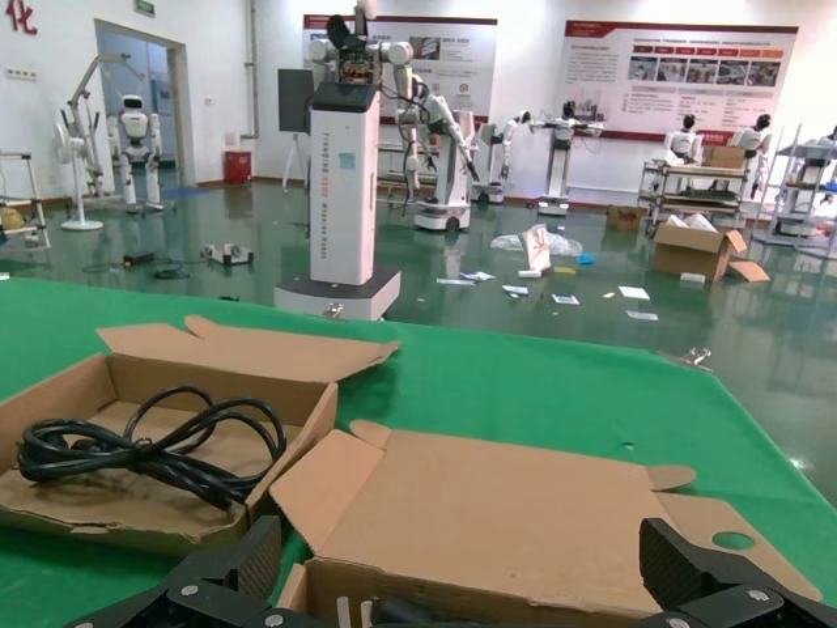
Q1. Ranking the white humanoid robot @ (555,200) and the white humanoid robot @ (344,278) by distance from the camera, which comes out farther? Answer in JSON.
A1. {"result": "white humanoid robot @ (555,200)"}

